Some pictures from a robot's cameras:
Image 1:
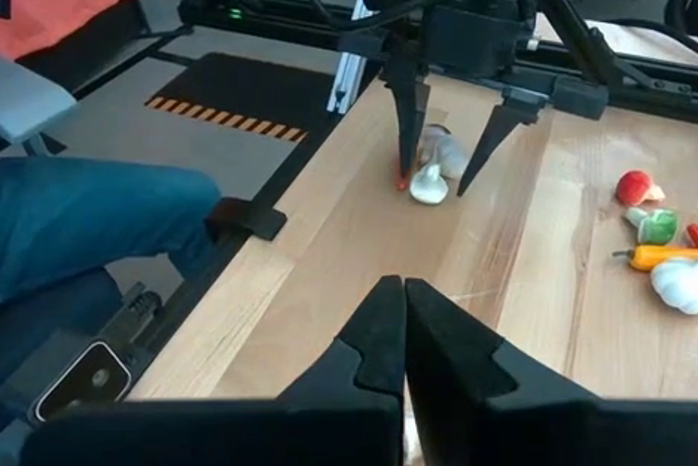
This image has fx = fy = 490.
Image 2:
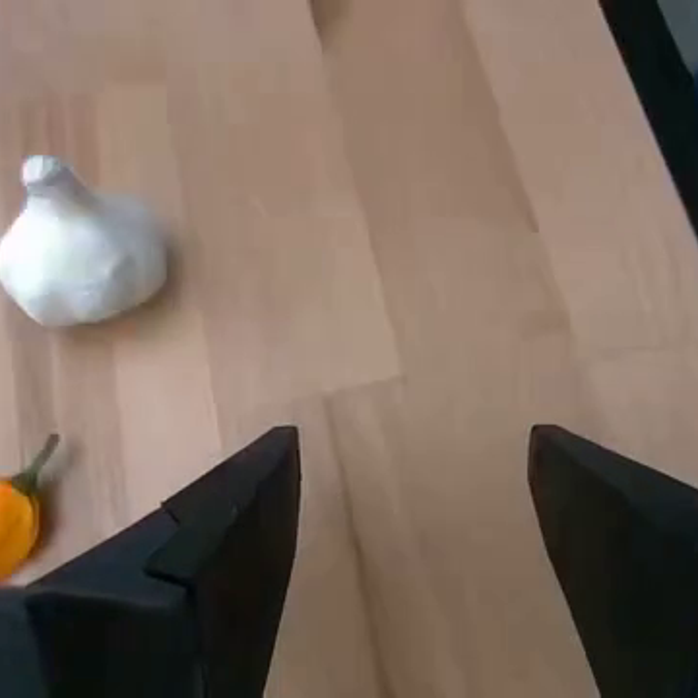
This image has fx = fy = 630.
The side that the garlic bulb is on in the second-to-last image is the right.
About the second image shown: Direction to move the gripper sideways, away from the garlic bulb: right.
